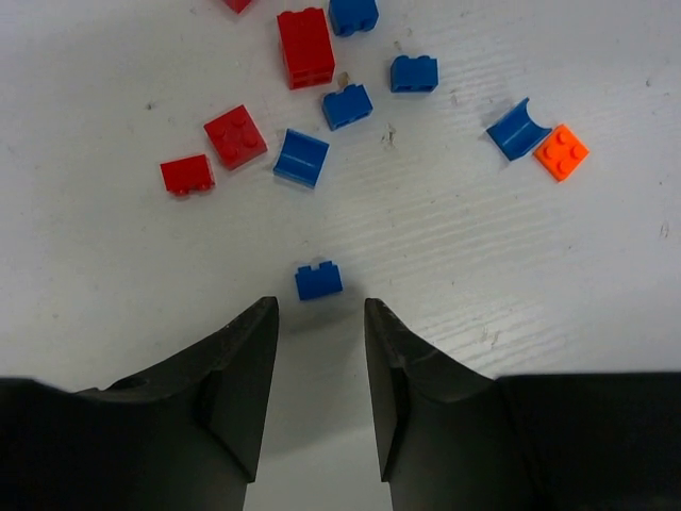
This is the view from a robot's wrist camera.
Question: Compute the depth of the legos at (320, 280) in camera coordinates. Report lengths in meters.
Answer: Roughly 0.150 meters.

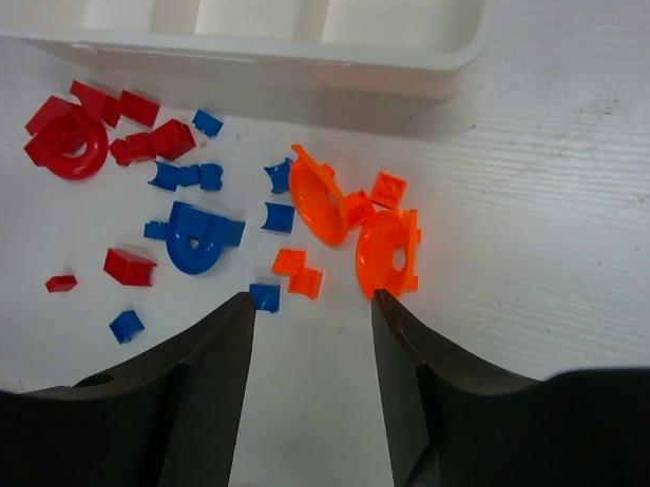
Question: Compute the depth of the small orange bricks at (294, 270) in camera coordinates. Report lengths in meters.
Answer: Roughly 0.237 meters.

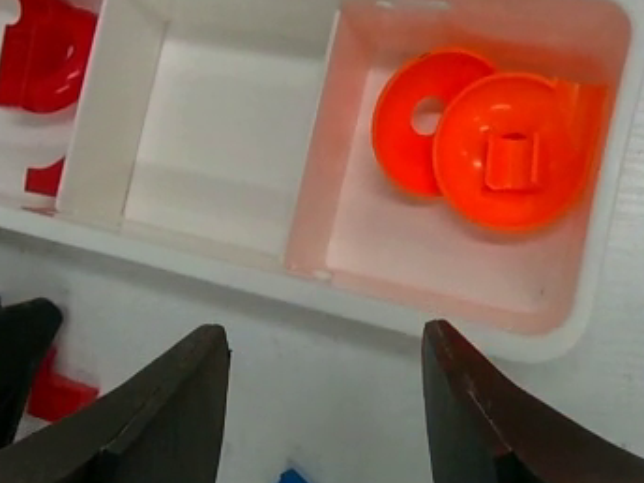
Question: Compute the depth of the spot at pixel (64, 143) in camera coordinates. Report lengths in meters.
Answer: Roughly 0.306 meters.

